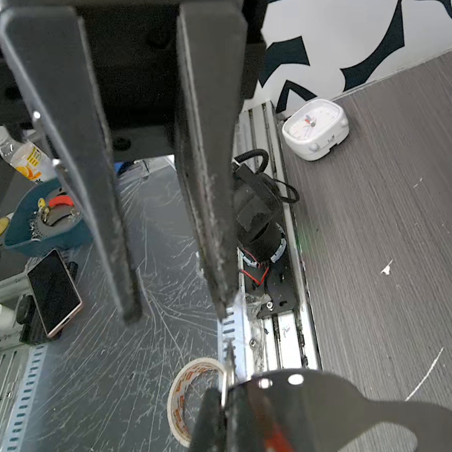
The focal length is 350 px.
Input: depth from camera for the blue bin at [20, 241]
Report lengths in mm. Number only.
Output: 758
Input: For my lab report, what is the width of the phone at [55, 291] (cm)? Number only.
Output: 8.0
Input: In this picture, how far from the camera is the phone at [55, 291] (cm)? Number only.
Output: 63.8
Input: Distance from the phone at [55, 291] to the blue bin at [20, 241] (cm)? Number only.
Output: 19.3
